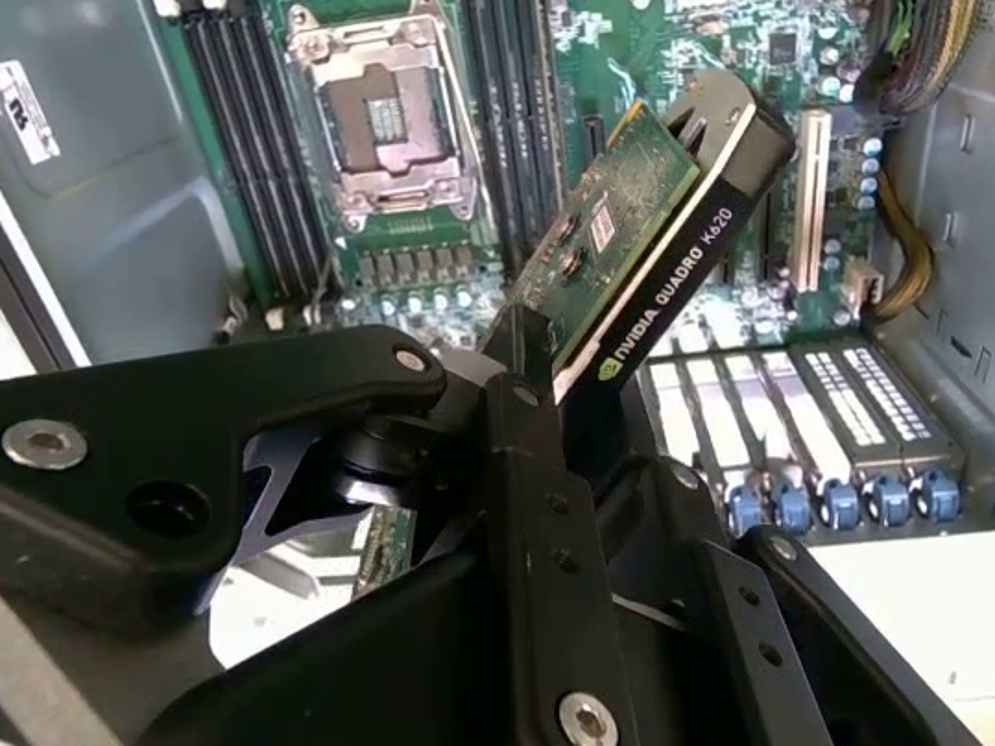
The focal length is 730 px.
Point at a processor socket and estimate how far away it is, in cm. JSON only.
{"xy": [392, 104], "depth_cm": 33.5}
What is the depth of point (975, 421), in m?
0.300
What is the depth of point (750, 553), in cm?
11.1
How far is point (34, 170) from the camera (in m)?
0.241
